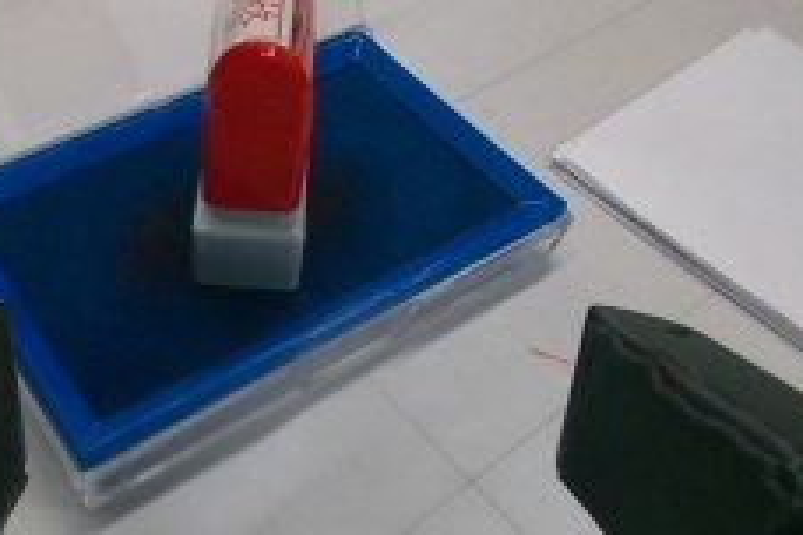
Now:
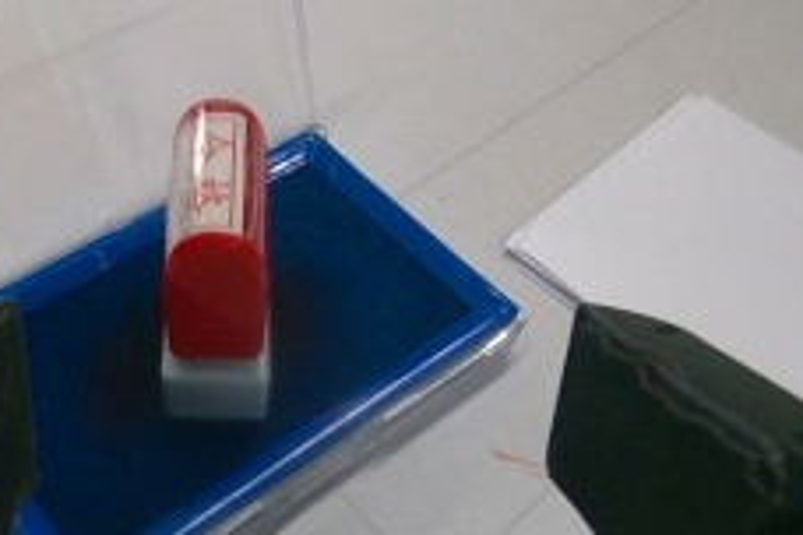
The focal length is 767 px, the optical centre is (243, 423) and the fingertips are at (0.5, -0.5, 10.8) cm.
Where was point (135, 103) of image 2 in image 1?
out of view
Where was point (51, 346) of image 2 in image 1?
[79, 212]
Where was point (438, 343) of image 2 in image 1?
[481, 232]
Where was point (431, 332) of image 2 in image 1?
[474, 221]
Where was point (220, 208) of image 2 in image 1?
[267, 23]
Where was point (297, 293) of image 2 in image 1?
[336, 179]
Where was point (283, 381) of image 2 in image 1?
[317, 259]
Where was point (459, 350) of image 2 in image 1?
[502, 242]
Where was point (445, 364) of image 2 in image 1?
[487, 255]
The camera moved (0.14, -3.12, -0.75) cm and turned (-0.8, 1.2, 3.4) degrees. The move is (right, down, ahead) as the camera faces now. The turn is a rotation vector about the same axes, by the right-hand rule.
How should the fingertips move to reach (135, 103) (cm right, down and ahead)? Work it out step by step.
In image 1: out of view, so can't triangulate
Depth ≈ 22.7 cm
Right of the camera = (x - centre x) · depth / focal length = (135 - 243) · 22.7 / 767 = -3.2 cm
Down from the camera = (y - centre y) · depth / focal length = (103 - 423) · 22.7 / 767 = -9.5 cm
From the fingertips = (right, down, depth) - fingertips = (-3.2, -9.5, 22.7) - (0.5, -0.5, 10.8) = (-3.7, -9.0, 11.9) cm
Is that point where the fingertips would close? no
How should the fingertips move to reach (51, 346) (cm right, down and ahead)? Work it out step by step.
In image 1: (79, 212)
Lens distortion: small
Without the rotation = (79, 212) rotated by (0.8, -1.2, -3.4) degrees = (49, 210)
Shift in y = 210 - 346 = -136 px
Pixels from centre = 210 - 423 = -213 px
Depth = (focal length · move down - pixels from centre · move ahead) / shift = (767 · (-3.12) - (-213) · (-0.75)) / (-136) = (-2393.04 - 159.75) / (-136) = -2552.79 / (-136) = 18.8 cm
Right of the camera = (x - centre x) · depth / focal length = (51 - 243) · 18.8 / 767 = -4.7 cm
Down from the camera = (y - centre y) · depth / focal length = (346 - 423) · 18.8 / 767 = -1.9 cm
From the fingertips = (right, down, depth) - fingertips = (-4.7, -1.9, 18.8) - (0.5, -0.5, 10.8) = (-5.2, -1.4, 8.0) cm
Is that point where the fingertips would close? no
